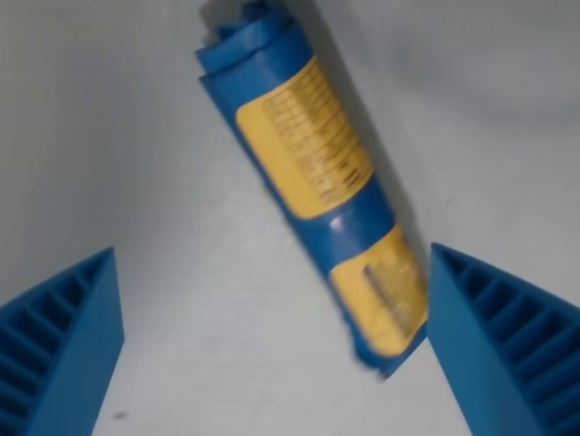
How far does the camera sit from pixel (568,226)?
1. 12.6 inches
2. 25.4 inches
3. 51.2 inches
1
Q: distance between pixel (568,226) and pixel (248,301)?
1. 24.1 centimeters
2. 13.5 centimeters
2
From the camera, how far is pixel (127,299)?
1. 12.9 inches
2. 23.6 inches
1
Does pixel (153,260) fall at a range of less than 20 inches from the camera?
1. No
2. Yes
2
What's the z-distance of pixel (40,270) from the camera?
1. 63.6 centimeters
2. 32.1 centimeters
2
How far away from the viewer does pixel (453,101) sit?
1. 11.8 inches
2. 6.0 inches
1
